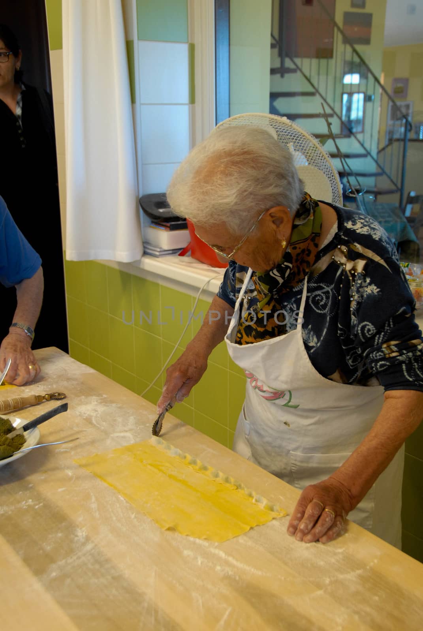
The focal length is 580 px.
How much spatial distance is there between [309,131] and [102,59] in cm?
93

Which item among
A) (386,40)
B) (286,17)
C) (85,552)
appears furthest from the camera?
(286,17)

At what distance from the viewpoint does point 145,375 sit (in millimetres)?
2729

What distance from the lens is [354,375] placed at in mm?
1267

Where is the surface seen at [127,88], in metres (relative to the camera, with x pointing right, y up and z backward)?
(-0.34, 0.92, -2.36)

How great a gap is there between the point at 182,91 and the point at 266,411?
1652 mm

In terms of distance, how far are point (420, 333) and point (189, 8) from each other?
194 cm

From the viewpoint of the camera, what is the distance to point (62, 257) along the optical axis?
127 inches

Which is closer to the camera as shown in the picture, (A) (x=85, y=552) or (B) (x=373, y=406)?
(A) (x=85, y=552)

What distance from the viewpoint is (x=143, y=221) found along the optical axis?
8.41ft

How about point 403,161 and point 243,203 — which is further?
point 403,161

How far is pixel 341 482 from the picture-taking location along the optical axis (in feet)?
3.43

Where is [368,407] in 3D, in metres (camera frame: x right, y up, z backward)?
(0.37, -0.22, -1.36)

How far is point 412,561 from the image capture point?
92 centimetres

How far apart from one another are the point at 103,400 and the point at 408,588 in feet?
2.77

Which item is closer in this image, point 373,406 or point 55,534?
point 55,534

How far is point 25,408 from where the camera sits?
4.69 feet

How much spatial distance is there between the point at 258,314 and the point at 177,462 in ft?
1.25

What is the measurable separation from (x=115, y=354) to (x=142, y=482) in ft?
6.02

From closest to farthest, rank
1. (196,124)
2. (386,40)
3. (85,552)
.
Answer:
(85,552), (386,40), (196,124)

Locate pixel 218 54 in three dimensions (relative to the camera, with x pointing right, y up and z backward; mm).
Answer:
(30, 1106, -2465)

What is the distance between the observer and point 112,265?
110 inches

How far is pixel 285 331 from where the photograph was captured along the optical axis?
4.26 feet
